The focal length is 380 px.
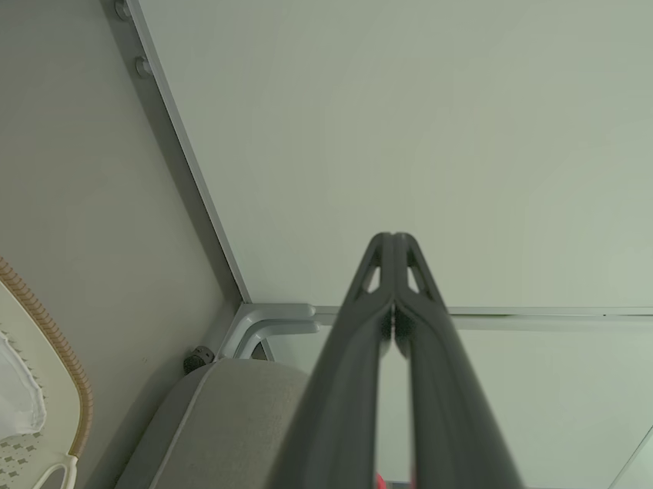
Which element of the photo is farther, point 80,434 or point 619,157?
point 619,157

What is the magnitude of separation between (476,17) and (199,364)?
2.808 feet

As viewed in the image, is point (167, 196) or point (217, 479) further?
point (167, 196)

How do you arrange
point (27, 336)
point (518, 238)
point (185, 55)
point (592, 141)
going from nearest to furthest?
point (27, 336)
point (592, 141)
point (185, 55)
point (518, 238)

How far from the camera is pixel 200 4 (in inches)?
22.45

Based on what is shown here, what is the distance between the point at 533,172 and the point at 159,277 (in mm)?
725

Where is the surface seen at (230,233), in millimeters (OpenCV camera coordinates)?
(-201, -26, 839)

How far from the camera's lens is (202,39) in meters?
0.60

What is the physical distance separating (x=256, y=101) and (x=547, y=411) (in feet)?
3.60

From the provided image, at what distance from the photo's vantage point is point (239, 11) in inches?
22.25

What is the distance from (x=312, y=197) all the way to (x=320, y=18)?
1.034 ft

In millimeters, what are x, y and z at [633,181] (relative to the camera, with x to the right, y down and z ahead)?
(532, -109, 571)

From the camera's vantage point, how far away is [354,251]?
0.80 m

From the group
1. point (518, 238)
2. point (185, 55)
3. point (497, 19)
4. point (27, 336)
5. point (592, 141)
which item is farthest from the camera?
point (518, 238)

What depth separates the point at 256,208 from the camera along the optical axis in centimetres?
78.7

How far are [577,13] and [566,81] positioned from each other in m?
0.09

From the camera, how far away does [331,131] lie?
65.1 centimetres

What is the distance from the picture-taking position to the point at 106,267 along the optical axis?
0.65 metres

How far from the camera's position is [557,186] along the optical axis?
2.022ft

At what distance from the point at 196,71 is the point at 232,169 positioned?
7.14 inches

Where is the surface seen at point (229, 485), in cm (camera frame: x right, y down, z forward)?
(-14.1, 35.6, 58.6)

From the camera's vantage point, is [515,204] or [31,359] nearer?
[31,359]

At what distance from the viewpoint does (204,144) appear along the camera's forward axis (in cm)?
71.9
